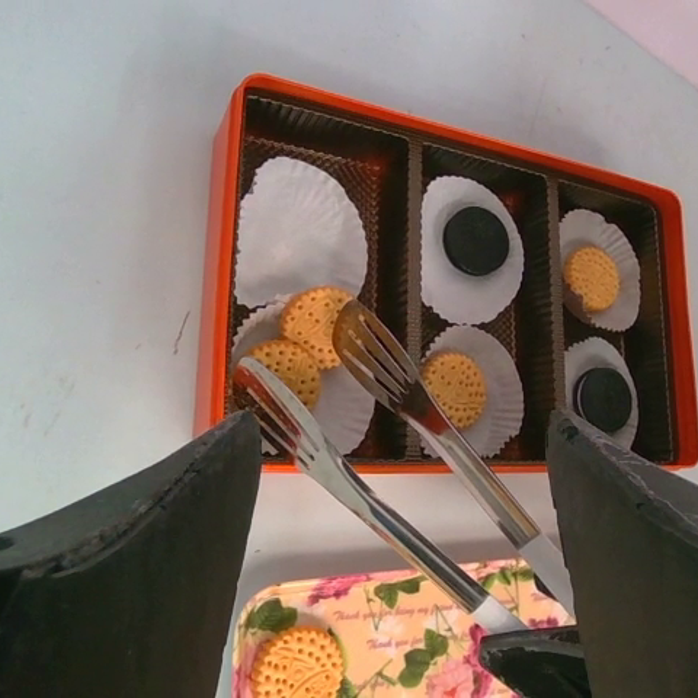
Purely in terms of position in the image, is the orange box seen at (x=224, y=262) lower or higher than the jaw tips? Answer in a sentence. In the image, the orange box seen at (x=224, y=262) appears higher than the jaw tips.
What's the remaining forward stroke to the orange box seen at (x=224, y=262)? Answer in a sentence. The fingertips would draw even with the orange box seen at (x=224, y=262) after a forward move of 15.7 cm.
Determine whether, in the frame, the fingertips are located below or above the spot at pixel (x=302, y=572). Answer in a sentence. In the frame, the fingertips are above the spot at pixel (x=302, y=572).
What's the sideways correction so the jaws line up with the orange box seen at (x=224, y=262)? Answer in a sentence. For the fingers to line up with the orange box seen at (x=224, y=262), the hand should shift 9.2 cm left.
